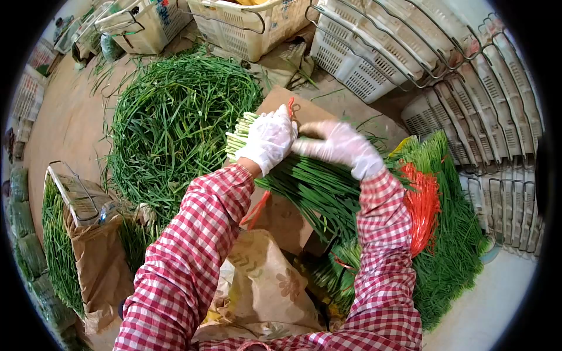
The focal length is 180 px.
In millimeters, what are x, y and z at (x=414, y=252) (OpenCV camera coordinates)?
(451, 244, 418)

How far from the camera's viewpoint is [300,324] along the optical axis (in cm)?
25.1

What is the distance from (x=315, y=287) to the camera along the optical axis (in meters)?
0.68

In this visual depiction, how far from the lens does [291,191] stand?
38.7cm

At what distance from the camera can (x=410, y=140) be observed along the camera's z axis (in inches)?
28.49

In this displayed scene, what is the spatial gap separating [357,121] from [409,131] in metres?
0.40

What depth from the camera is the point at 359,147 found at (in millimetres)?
243

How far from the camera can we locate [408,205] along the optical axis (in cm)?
46.1

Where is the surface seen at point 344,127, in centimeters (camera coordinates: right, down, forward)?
(11.2, -8.1, 26.8)

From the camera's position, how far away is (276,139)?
31.0 centimetres

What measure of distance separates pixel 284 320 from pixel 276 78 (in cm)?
84.3

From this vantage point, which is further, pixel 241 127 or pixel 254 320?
pixel 241 127

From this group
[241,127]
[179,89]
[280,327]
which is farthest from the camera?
[179,89]

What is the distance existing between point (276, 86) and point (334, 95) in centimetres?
43.0

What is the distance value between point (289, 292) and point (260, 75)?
2.560ft

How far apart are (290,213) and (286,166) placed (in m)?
0.13

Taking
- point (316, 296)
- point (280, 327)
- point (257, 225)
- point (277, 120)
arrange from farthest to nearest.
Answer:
point (316, 296) > point (257, 225) > point (277, 120) > point (280, 327)

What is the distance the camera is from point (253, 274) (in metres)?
0.26

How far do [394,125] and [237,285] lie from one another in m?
1.00

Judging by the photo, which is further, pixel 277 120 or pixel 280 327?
pixel 277 120

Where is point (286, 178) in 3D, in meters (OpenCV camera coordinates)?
(0.022, 0.001, 0.370)

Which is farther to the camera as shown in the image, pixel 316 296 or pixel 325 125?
pixel 316 296

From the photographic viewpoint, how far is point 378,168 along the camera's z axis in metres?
0.24
